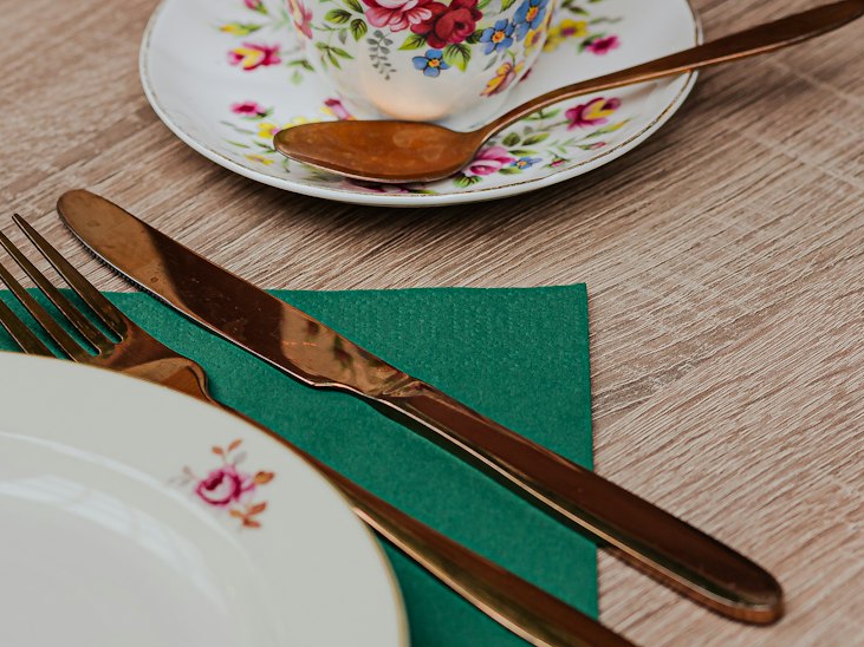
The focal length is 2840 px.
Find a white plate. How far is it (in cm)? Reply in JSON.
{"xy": [279, 77], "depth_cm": 71.9}
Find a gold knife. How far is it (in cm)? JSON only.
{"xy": [426, 410], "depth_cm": 61.8}
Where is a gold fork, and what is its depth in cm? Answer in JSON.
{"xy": [385, 520], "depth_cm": 59.3}
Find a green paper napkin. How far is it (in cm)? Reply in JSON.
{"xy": [468, 360], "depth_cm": 63.7}
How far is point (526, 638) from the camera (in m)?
0.572
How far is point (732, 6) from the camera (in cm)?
75.2
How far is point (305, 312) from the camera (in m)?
0.652
